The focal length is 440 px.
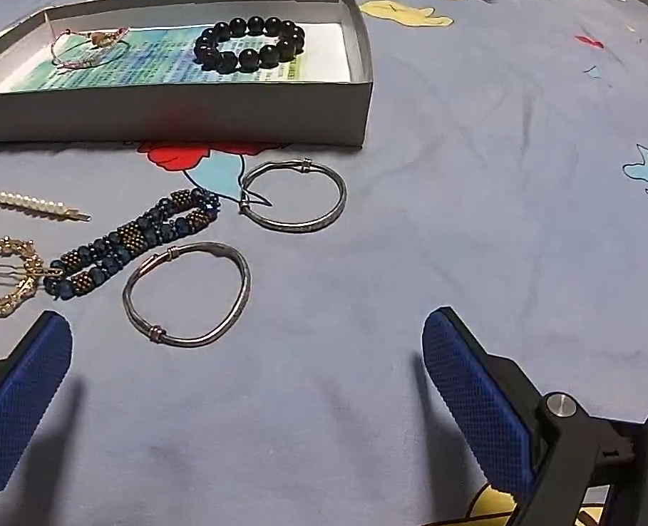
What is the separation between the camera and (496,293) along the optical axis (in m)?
0.157

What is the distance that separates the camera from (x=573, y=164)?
0.219 m

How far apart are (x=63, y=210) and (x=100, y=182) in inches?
1.05

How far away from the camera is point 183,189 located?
0.614 feet

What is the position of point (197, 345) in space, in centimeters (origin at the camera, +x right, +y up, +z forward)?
(-4.0, -2.7, 13.6)

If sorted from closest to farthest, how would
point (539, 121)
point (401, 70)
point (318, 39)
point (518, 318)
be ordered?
1. point (518, 318)
2. point (539, 121)
3. point (401, 70)
4. point (318, 39)

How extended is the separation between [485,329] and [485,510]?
0.063 m

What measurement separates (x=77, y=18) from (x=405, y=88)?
310mm

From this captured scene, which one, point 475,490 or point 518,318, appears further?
point 518,318

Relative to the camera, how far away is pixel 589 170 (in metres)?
0.216

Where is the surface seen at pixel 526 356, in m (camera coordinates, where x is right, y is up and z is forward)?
(0.071, -0.034, 0.139)

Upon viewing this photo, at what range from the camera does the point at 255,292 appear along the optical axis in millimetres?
153

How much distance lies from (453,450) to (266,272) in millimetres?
91

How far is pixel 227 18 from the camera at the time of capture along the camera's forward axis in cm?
32.9

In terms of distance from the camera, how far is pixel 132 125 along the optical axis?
205 millimetres

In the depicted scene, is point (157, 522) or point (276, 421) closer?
point (157, 522)

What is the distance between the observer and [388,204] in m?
0.190

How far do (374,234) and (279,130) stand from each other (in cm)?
7.7

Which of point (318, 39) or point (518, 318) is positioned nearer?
point (518, 318)

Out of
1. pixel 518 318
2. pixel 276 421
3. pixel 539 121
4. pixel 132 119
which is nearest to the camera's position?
pixel 276 421

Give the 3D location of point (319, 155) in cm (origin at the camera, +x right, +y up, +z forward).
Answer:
(-0.2, 5.3, 21.4)

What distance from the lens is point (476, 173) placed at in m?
0.208

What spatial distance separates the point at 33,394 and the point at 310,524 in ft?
0.250
